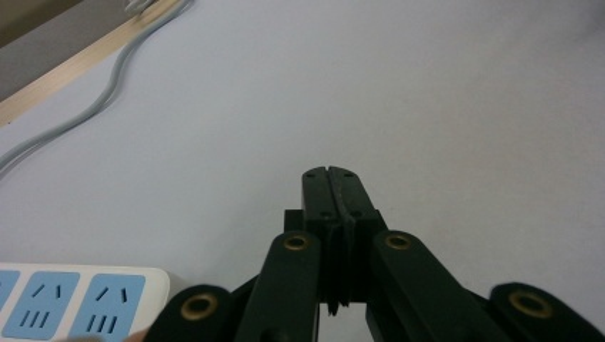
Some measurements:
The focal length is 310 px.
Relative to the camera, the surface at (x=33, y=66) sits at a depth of 69 inches.
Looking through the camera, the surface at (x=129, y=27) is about 17 inches away.
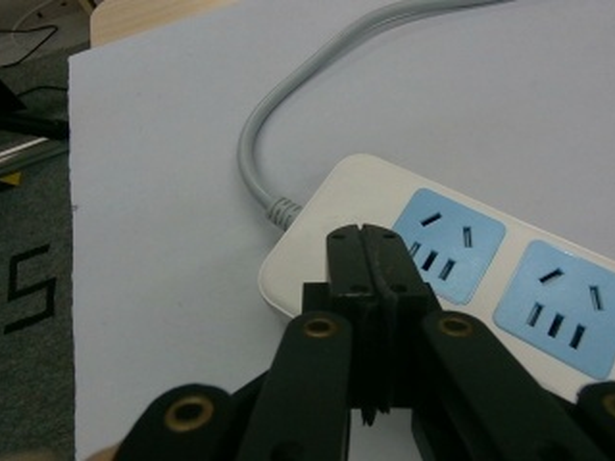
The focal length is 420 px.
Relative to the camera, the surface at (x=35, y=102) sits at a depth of 54 inches.
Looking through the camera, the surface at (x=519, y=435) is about 2 inches away.
